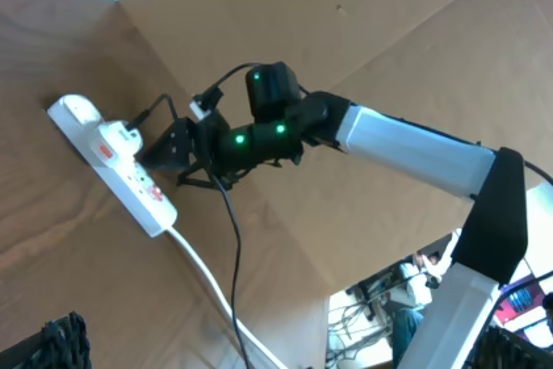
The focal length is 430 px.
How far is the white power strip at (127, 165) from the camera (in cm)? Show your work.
Actual span ≈ 20.6 cm
Edge pixels: (68, 95), (174, 220)
Span in the image = √((174 − 68)² + (220 − 95)²) = 164 px
Depth = focal length × actual span ÷ span in the image = 430 × 20.6 ÷ 164 = 54.0 cm
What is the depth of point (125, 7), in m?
0.911
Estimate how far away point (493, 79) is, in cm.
82.8
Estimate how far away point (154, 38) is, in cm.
92.1
